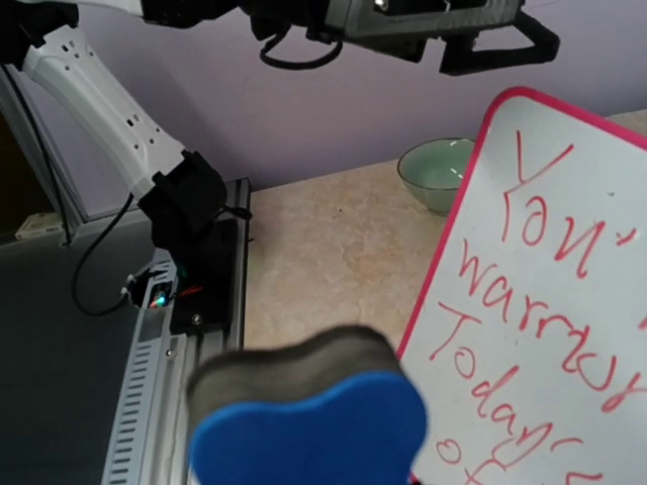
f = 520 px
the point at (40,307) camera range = 651 mm.
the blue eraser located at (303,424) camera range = 73 mm.
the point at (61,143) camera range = 738 mm.
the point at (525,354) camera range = 270 mm.
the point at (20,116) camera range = 692 mm.
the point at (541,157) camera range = 262 mm.
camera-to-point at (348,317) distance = 526 mm.
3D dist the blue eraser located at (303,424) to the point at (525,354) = 231 mm.
